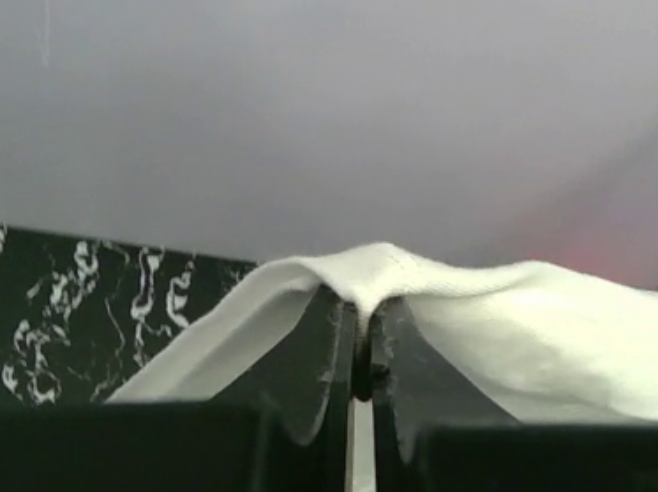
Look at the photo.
**Question:** Which one is more in the foreground, pixel (177, 263) or pixel (270, 381)?
**Answer:** Pixel (270, 381).

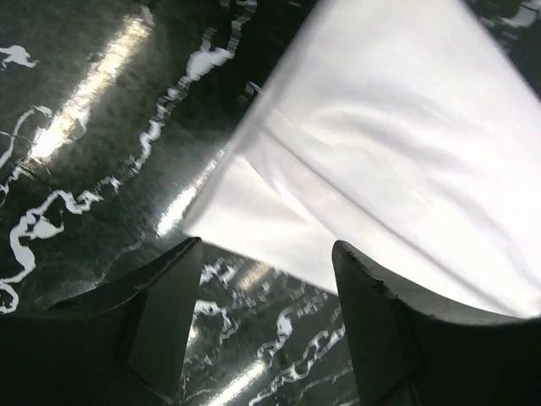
**Question:** Which one is more in the foreground, pixel (322, 356) or pixel (192, 128)?
**Answer:** Pixel (192, 128).

